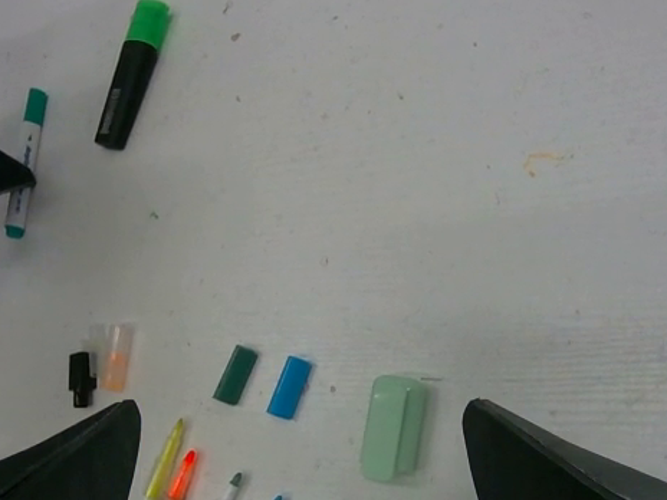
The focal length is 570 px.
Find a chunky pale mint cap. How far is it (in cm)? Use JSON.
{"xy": [393, 427], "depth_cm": 23.8}
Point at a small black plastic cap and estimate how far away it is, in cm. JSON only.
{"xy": [81, 378], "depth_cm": 34.0}
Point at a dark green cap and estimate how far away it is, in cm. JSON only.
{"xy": [236, 374], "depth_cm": 29.2}
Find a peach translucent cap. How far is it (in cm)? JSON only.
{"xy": [115, 357], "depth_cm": 33.9}
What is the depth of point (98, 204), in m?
0.384
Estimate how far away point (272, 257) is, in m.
0.306
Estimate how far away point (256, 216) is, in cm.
31.8
